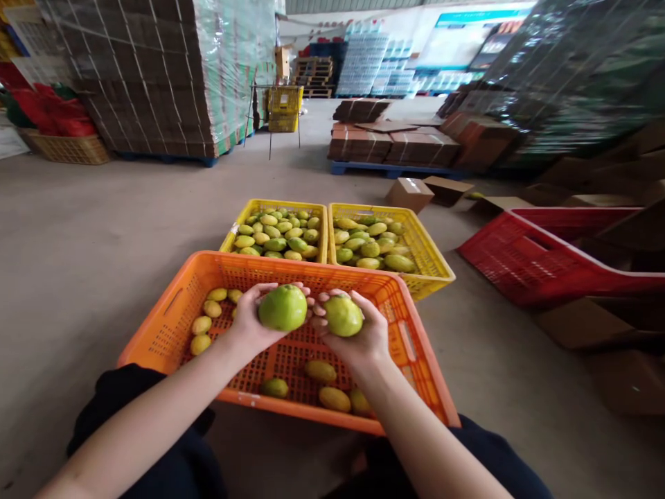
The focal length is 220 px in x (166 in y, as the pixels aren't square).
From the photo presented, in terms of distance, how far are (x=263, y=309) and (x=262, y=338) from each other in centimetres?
4.7

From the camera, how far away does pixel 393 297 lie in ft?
2.262

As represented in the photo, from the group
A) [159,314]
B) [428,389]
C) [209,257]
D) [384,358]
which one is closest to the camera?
[384,358]

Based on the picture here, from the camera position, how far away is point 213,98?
1289 millimetres

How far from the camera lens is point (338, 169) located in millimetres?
1978

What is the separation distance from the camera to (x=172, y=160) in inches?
63.63

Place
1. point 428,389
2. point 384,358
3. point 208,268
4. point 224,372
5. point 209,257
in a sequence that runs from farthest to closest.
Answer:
point 208,268, point 209,257, point 428,389, point 384,358, point 224,372

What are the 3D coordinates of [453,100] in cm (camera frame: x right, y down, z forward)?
(148.0, -262.0, 357.3)

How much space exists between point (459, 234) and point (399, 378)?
182.2cm

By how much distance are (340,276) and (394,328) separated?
8.28 inches

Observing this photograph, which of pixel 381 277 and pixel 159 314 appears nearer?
pixel 159 314

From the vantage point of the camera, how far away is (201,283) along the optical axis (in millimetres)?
656

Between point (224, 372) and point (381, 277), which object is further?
point (381, 277)

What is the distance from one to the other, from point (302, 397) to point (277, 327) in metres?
0.565

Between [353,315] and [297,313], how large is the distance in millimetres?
65

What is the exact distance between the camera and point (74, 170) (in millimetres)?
1318

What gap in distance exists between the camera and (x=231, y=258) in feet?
1.976

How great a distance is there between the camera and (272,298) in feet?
0.862

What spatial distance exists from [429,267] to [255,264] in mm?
622

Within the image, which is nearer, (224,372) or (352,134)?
(224,372)

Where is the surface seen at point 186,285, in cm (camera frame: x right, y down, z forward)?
(-40.4, 14.2, 53.5)

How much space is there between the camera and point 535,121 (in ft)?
6.845

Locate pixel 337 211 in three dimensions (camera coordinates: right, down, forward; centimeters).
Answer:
(1.3, -23.8, 110.9)
